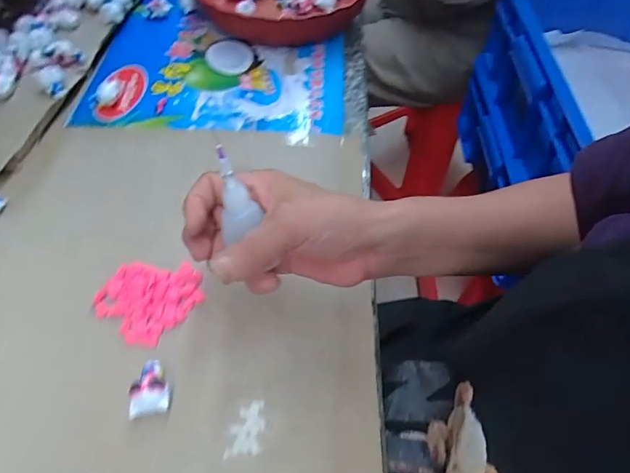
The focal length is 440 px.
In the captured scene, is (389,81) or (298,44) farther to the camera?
(389,81)

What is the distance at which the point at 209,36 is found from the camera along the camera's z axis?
568mm

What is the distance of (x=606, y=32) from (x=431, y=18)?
0.902 feet

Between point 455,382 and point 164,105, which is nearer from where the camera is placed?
point 455,382

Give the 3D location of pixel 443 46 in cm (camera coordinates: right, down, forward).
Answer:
(23.8, -35.2, 80.1)

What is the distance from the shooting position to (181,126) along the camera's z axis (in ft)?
1.54

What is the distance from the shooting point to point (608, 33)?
68.6 centimetres

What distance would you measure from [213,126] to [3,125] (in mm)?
210

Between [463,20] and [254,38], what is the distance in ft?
1.36

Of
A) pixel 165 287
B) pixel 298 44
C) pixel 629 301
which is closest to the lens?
pixel 629 301

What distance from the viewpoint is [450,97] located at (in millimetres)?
888

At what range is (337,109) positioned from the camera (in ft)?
1.64

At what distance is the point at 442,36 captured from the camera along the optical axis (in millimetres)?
784

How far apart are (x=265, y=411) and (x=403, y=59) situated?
71.5 cm

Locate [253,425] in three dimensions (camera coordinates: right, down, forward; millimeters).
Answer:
(-41, 126, 304)

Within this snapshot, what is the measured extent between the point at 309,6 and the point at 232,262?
458 millimetres

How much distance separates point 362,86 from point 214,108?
180 millimetres

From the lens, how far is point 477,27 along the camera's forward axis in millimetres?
758

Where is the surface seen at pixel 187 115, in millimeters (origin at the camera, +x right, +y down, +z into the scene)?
(-139, -133, 479)

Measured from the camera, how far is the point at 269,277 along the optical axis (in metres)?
0.30

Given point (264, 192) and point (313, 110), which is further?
point (313, 110)

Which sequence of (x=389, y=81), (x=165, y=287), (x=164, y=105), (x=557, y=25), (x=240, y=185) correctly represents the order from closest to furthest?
(x=240, y=185), (x=165, y=287), (x=164, y=105), (x=557, y=25), (x=389, y=81)

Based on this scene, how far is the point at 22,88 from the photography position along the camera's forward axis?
47.3 centimetres
